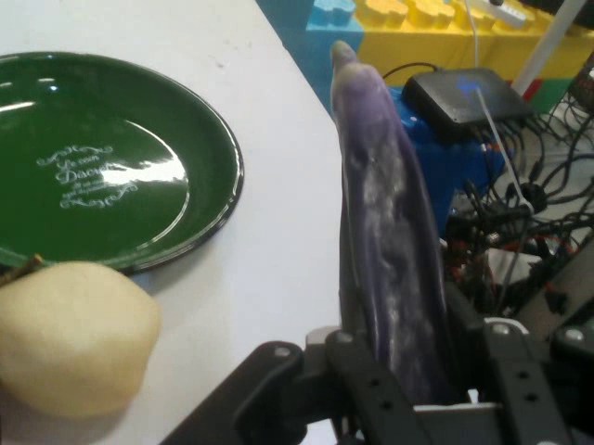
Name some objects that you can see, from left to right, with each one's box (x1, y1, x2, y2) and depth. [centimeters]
1. green plate: [0, 53, 243, 273], 42.1 cm
2. yellow pear: [0, 262, 161, 417], 25.5 cm
3. blue toy block: [257, 0, 364, 113], 120.7 cm
4. yellow toy block: [355, 0, 594, 85], 131.5 cm
5. blue toy block: [390, 88, 504, 235], 107.0 cm
6. black router box: [403, 69, 534, 142], 100.1 cm

